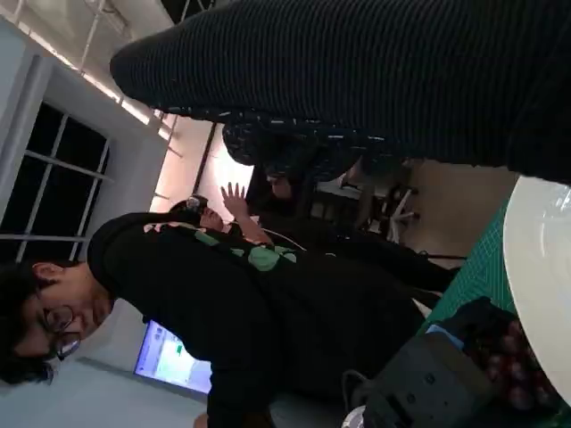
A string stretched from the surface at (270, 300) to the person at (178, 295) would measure 0.136 metres.
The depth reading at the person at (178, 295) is 0.529 metres.
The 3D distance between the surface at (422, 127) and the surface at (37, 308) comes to 0.680 metres.
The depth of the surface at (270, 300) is 0.538 metres.
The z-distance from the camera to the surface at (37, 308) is 0.571 metres.
